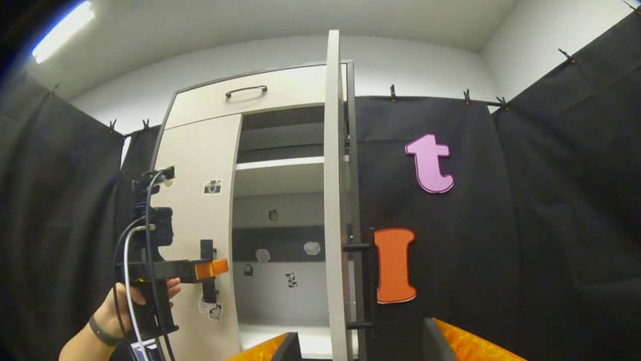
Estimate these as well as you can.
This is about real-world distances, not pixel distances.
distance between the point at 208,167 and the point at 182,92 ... 37.5 centimeters
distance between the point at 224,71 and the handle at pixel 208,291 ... 222.1 centimeters
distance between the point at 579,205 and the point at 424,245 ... 64.2 centimeters
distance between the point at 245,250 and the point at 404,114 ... 95.5 centimeters
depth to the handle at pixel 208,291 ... 45.9 centimeters
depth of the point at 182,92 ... 72.9 centimeters
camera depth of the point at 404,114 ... 116.0 centimeters
